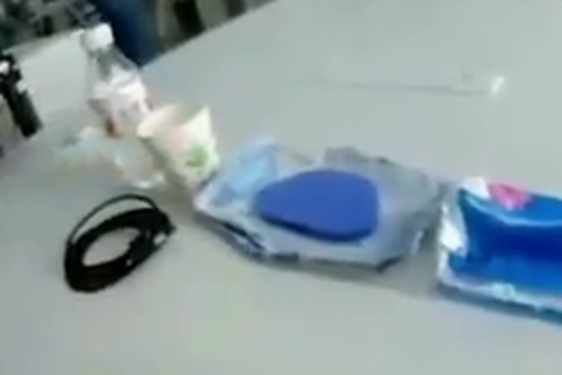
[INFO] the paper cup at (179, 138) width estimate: 6.2 centimetres
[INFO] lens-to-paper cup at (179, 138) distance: 41.1 centimetres
